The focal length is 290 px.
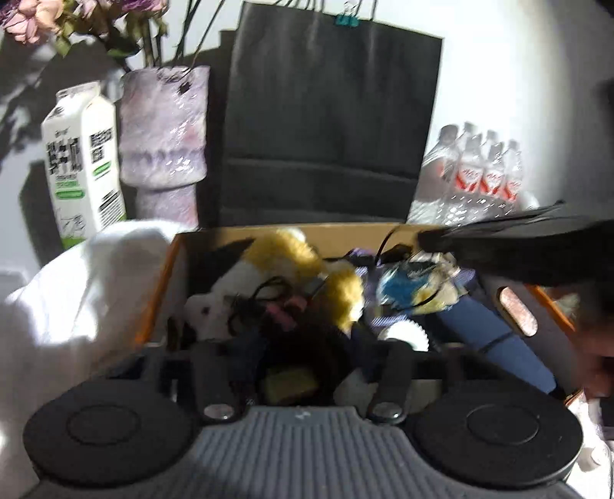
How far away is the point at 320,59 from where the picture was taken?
0.27 meters

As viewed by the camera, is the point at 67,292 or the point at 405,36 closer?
the point at 67,292

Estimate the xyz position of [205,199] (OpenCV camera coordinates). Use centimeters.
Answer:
(-12.9, -7.5, 35.5)

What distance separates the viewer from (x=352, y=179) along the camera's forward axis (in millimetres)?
342

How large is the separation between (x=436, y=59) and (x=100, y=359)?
1.479 feet

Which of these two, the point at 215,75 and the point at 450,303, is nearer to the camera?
the point at 450,303

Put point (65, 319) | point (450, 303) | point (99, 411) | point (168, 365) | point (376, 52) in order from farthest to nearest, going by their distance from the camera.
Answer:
point (376, 52), point (450, 303), point (65, 319), point (168, 365), point (99, 411)

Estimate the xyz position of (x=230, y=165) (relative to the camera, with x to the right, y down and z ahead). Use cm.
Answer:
(-8.6, -10.7, 31.3)

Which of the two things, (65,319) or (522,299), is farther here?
(522,299)

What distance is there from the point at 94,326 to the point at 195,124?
240 mm

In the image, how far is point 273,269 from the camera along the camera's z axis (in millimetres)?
197

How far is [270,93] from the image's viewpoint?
28.0 cm

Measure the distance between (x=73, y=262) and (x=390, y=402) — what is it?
247 mm

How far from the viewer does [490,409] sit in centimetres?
5.1

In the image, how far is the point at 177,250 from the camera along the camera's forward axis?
220 millimetres

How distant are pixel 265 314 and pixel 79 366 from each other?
144mm

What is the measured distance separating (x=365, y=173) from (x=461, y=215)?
294 millimetres

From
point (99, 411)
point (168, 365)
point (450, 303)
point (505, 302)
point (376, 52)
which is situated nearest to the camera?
point (99, 411)

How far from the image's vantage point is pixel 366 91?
11.37 inches

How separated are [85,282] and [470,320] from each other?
1.044ft

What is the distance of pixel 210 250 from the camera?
0.809 ft

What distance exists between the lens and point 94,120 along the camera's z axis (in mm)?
224

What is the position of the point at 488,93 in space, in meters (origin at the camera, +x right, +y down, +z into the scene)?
(0.331, -0.296, 0.376)
